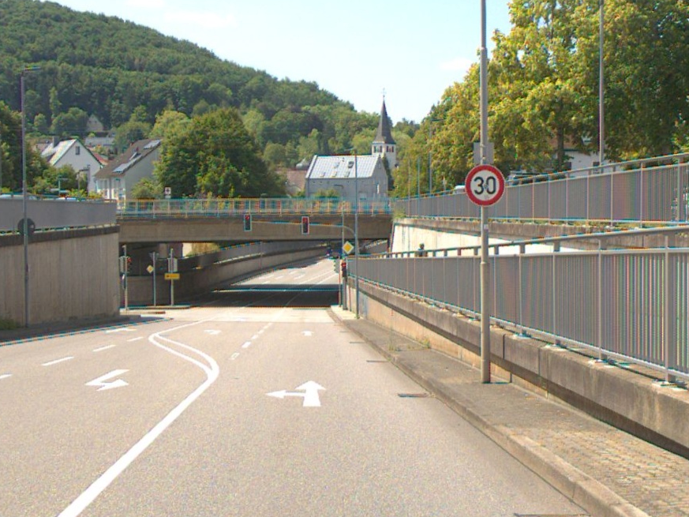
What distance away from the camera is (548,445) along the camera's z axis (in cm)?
1120

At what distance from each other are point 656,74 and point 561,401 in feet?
58.1

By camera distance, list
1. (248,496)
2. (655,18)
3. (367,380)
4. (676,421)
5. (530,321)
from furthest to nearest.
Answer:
(655,18)
(367,380)
(530,321)
(676,421)
(248,496)

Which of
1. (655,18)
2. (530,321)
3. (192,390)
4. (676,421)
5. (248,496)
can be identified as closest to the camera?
(248,496)

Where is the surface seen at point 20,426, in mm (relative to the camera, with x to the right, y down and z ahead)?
(-3511, 1740, 13908)

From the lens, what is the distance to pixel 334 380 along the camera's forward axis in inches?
850

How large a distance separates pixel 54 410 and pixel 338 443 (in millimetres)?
4559

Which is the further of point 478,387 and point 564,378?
point 478,387

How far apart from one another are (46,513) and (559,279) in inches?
337

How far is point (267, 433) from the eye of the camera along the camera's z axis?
13477 mm

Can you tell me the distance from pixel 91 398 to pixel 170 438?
4.85 m

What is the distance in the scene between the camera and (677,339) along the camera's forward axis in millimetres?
10789

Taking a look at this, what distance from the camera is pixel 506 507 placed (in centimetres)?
893

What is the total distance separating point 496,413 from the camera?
1425 centimetres

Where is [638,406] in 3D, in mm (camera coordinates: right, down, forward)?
(2631, 1255, 11292)

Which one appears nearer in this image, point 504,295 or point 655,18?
point 504,295

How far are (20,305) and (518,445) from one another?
33.8m

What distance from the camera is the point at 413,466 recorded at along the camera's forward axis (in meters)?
11.0

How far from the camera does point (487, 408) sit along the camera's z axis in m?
14.8

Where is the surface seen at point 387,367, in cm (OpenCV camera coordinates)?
(85, 205, 2515)

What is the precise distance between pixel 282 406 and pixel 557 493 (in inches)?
295

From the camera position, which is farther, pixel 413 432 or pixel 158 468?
pixel 413 432

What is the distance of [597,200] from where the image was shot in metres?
29.0
